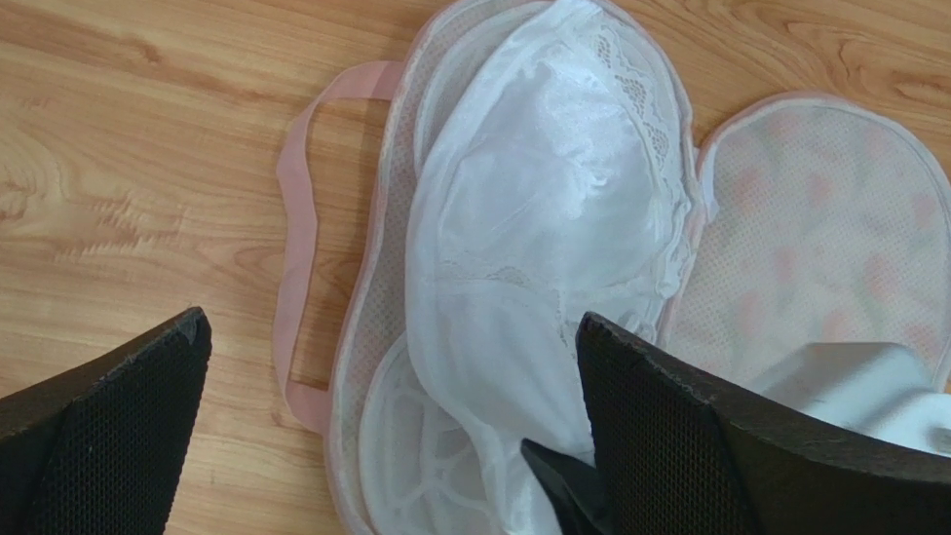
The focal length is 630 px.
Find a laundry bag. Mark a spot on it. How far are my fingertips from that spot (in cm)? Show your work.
Where the fingertips would meet: at (391, 324), depth ~ 14.9 cm
Laundry bag: at (756, 248), depth ~ 36.5 cm
Forward = object depth - fingertip depth = 36.5 - 14.9 = 21.6 cm
Right of the fingertips ~ 21.1 cm
Down from the fingertips ~ -1.6 cm
Straight-line distance = sqrt(forward**2 + right**2 + down**2) = sqrt(21.6**2 + 21.1**2 + (-1.6)**2) = 30.2 cm
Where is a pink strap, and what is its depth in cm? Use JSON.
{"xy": [370, 79], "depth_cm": 34.1}
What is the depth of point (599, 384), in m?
0.130
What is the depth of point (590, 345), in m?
0.136
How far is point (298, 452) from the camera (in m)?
0.325
